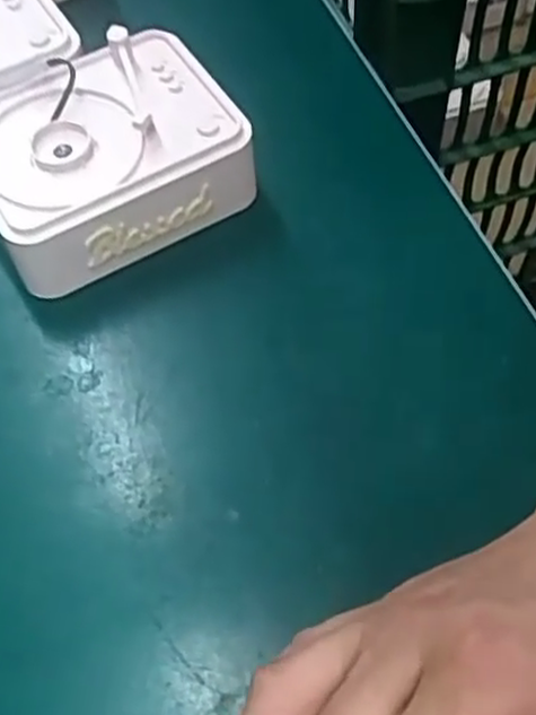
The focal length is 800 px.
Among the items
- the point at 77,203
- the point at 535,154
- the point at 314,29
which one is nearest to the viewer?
the point at 77,203

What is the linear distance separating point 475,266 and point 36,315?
216 millimetres

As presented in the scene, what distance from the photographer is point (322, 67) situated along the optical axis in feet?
1.598

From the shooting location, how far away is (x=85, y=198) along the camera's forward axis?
1.202 feet

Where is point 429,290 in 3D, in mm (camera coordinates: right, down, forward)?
(80, -32, 406)

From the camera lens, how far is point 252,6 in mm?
514

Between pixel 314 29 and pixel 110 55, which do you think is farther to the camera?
pixel 314 29

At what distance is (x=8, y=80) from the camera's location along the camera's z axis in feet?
1.340

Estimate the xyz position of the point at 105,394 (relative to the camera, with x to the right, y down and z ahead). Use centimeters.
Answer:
(-7.3, 1.7, 36.1)

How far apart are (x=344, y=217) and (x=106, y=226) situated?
0.133 m

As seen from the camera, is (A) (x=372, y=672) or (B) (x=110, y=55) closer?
(A) (x=372, y=672)

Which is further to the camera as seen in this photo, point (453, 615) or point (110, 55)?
point (110, 55)

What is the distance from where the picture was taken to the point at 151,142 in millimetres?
386

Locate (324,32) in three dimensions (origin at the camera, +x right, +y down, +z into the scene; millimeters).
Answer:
(33, -188, 498)

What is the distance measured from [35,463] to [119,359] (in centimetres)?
6.1

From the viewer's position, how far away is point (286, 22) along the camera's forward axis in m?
0.508

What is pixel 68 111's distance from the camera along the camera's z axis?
399 millimetres

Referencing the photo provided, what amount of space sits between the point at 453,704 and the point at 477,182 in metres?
0.455

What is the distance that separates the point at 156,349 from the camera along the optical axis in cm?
37.4

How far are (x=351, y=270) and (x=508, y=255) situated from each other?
29.0 cm

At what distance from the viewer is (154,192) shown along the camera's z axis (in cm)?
37.5

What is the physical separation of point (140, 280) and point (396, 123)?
16.9cm

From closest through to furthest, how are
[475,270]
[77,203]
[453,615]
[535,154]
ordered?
1. [453,615]
2. [77,203]
3. [475,270]
4. [535,154]
